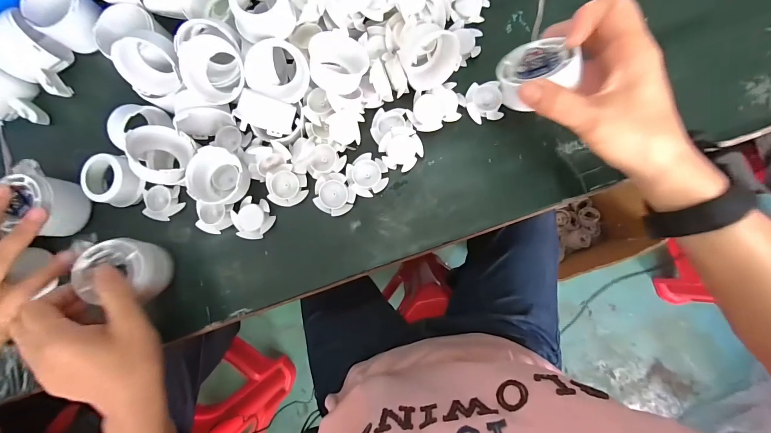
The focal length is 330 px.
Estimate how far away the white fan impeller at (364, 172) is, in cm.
32.8
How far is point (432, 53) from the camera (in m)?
0.300
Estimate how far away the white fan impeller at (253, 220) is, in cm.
33.2
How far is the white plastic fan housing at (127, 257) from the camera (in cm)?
31.0
